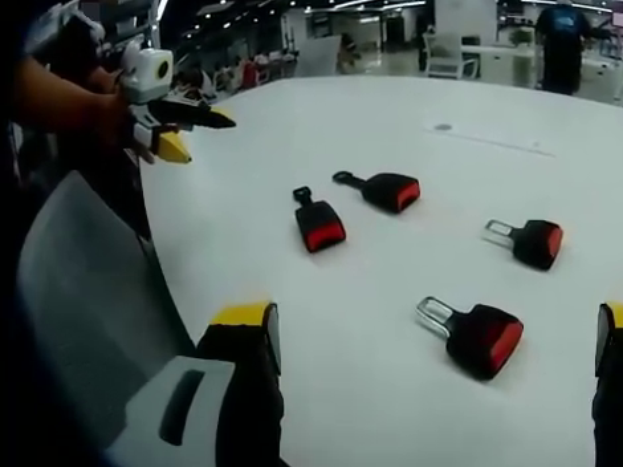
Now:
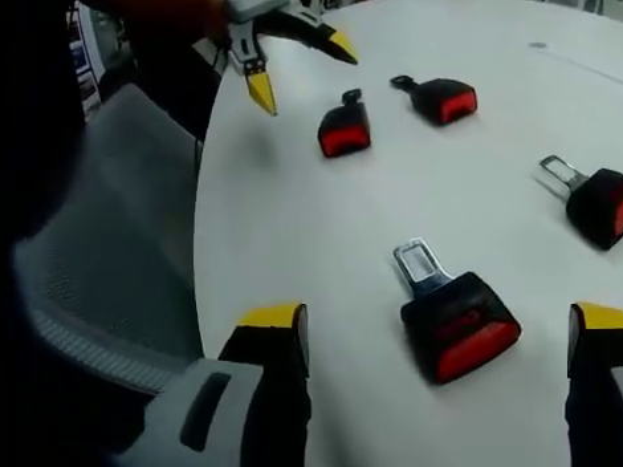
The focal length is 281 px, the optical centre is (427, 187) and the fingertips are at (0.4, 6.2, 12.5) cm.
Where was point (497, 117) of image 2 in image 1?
[435, 199]
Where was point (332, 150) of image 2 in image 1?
[315, 246]
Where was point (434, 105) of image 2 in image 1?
[390, 197]
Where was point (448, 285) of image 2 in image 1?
[471, 314]
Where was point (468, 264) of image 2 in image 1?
[467, 303]
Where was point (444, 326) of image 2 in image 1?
[486, 334]
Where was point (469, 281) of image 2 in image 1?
[482, 308]
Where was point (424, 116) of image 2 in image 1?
[378, 206]
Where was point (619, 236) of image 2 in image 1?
[553, 259]
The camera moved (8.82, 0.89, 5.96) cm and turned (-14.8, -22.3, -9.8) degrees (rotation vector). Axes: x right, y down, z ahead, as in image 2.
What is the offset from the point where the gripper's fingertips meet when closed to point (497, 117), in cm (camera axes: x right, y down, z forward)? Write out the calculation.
Same point in image 1: (435, 199)
Lens distortion: small
Without the rotation = (435, 199) rotated by (14.8, 22.3, 9.8) degrees = (558, 134)
Parallax in x = 558 − 497 = 61 px
Pixels from centre = 558 − 427 = 131 px
Depth = (focal length × move right − pixels from centre × move ahead) ÷ parallax = (281 × 8.82 − 131 × 5.96) ÷ 61 = (2478.42 − 780.76) ÷ 61 = 1697.66 ÷ 61 = 27.8 cm
Right of the camera ≈ 7.3 cm
Down from the camera ≈ -7.2 cm
From the fingertips = (right, down, depth) − fingertips = (7.3, -7.2, 27.8) − (0.4, 6.2, 12.5) = (6.9, -13.4, 15.3) cm
Would the fingertips close on that exact spot? no
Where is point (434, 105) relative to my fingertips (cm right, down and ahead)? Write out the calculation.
Same point in image 1: (390, 197)
Lens distortion: small
Without the rotation = (390, 197) rotated by (14.8, 22.3, 9.8) degrees = (507, 125)
Parallax in x = 507 − 434 = 73 px
Pixels from centre = 507 − 427 = 80 px
Depth = (focal length × move right − pixels from centre × move ahead) ÷ parallax = (281 × 8.82 − 80 × 5.96) ÷ 73 = (2478.42 − 476.8) ÷ 73 = 2001.62 ÷ 73 = 27.4 cm
Right of the camera ≈ 0.7 cm
Down from the camera ≈ -8.2 cm
From the fingertips = (right, down, depth) − fingertips = (0.7, -8.2, 27.4) − (0.4, 6.2, 12.5) = (0.3, -14.4, 14.9) cm
Would the fingertips close on that exact spot? no
